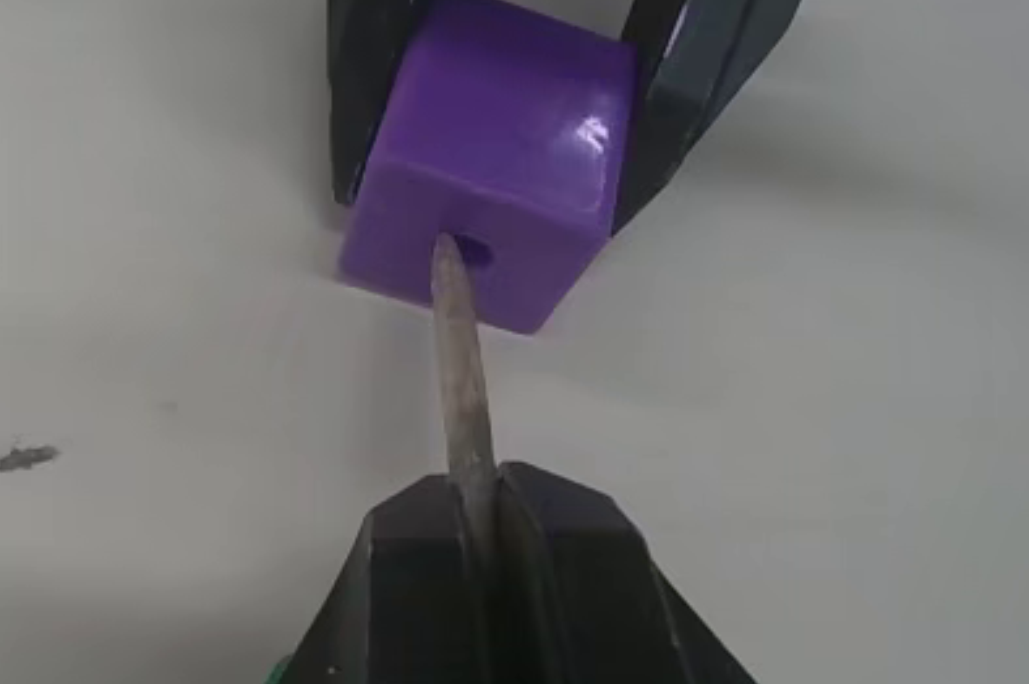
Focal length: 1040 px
Planning a pinch grasp on the purple cube: how wide is it?
a: 1.9 cm b: 3.0 cm

b

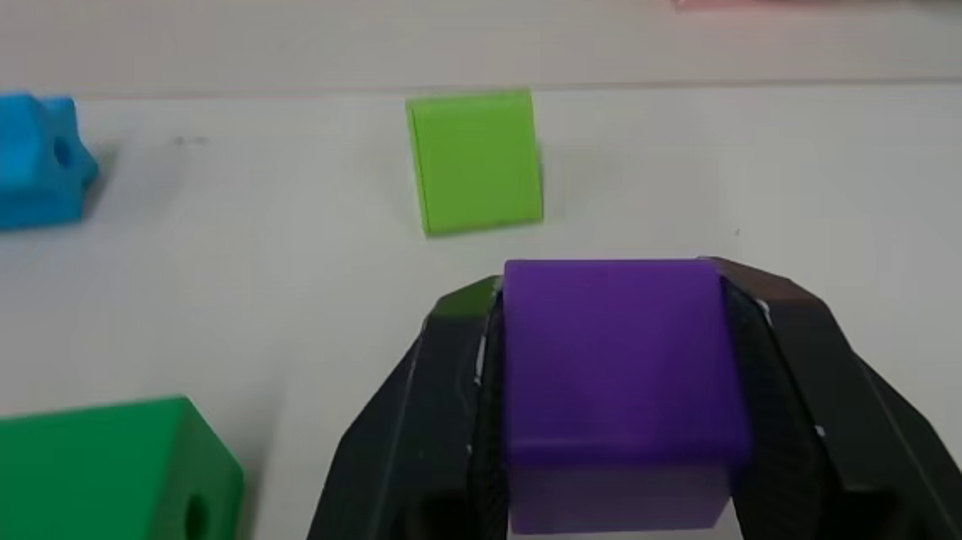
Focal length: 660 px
Planning a pinch grasp on the light green block at (476, 156): how wide is it?
a: 1.3 cm b: 6.5 cm c: 2.9 cm

c

